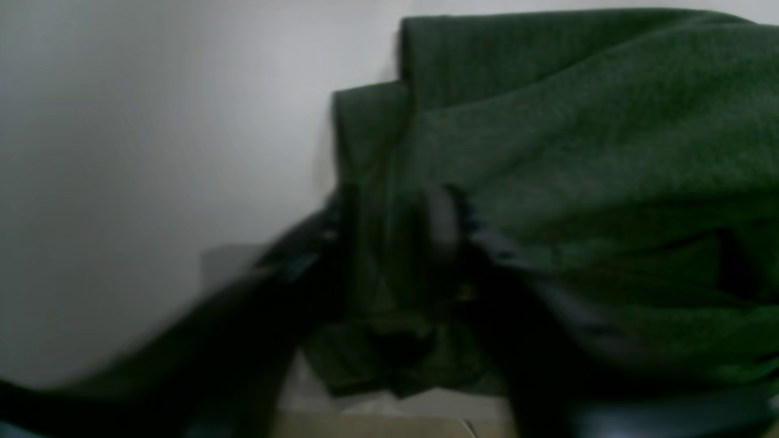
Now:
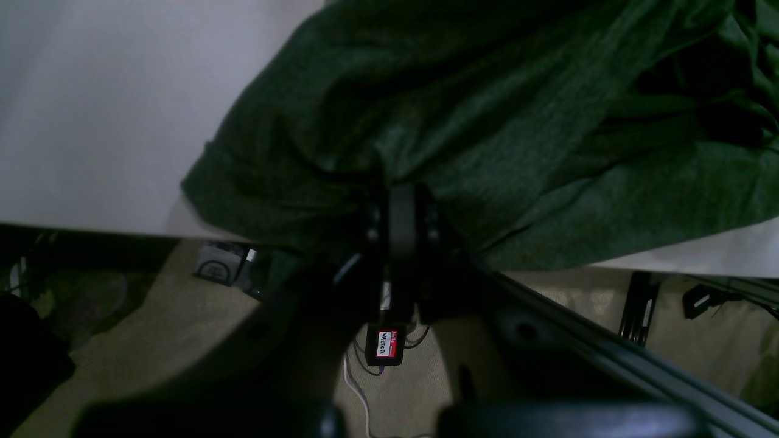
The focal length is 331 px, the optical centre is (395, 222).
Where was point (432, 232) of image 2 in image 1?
moved
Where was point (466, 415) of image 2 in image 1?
on the gripper
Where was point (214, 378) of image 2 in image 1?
on the gripper
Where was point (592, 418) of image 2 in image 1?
on the gripper
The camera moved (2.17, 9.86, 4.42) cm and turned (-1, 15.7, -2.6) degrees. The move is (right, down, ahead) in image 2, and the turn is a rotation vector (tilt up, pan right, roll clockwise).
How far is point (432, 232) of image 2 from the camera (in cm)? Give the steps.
In image 1: it moved, so can't triangulate
Depth ≈ 9.3 cm
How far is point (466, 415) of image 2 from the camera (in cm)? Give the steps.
In image 1: it moves with the camera, so can't triangulate
Depth ≈ 4.0 cm
